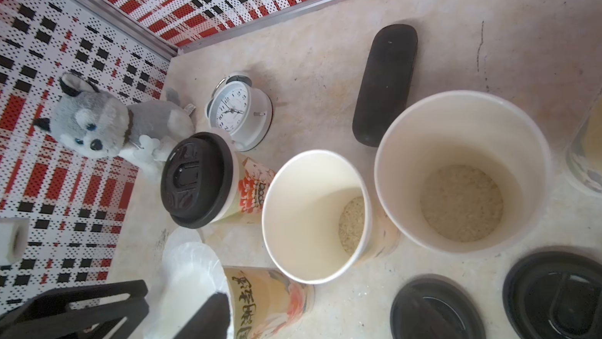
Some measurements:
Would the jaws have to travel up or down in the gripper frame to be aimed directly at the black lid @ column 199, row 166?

down

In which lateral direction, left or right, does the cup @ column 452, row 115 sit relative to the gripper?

right

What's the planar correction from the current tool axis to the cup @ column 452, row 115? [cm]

right: 9.2 and up: 4.0

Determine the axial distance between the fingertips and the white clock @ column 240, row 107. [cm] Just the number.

39.5

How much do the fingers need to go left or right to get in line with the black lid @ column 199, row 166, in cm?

left: 11.0

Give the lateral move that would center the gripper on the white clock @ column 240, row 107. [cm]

left: 13.0

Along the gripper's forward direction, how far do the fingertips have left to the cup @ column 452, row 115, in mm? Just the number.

105

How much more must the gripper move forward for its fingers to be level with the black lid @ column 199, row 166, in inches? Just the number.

6.4

